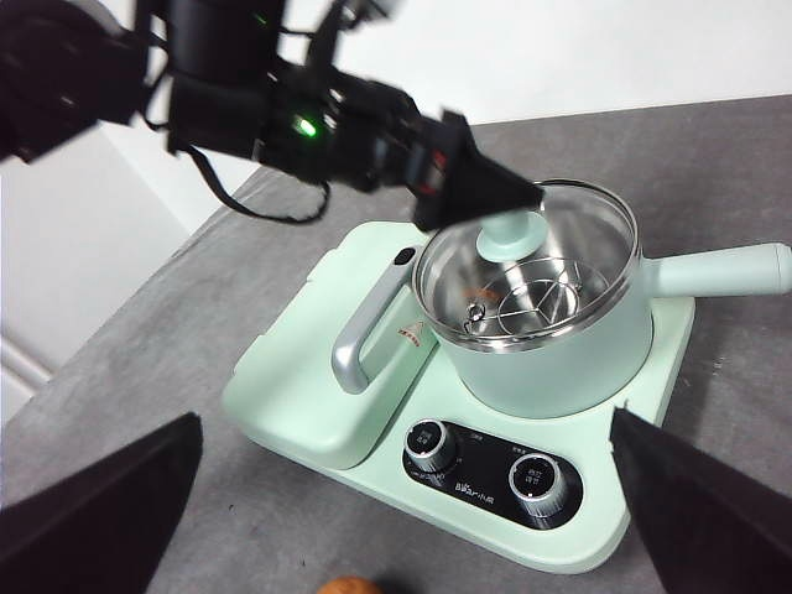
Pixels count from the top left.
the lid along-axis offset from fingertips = 25.8 cm.
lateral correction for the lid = 5.6 cm right.
